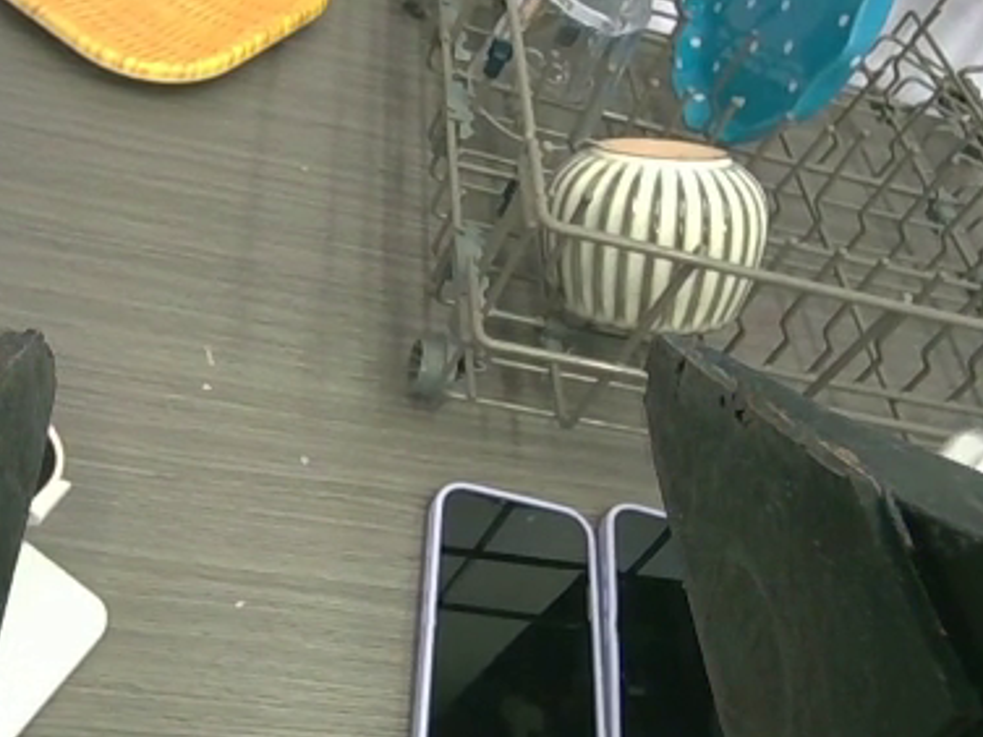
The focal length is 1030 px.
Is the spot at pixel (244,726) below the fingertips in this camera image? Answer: Yes
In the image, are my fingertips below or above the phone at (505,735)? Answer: Above
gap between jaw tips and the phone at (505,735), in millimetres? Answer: Approx. 299 millimetres
